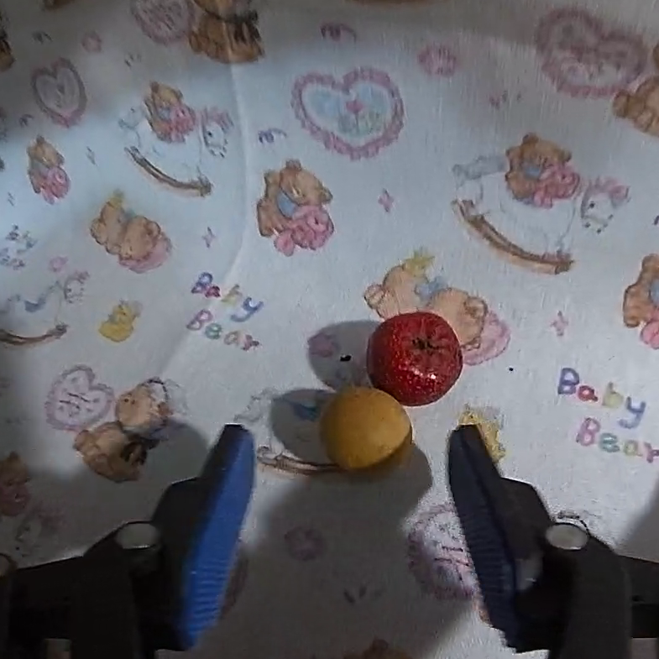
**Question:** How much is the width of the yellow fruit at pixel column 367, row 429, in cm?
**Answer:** about 2.3 cm

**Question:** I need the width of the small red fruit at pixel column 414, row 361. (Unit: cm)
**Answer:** about 2.6 cm

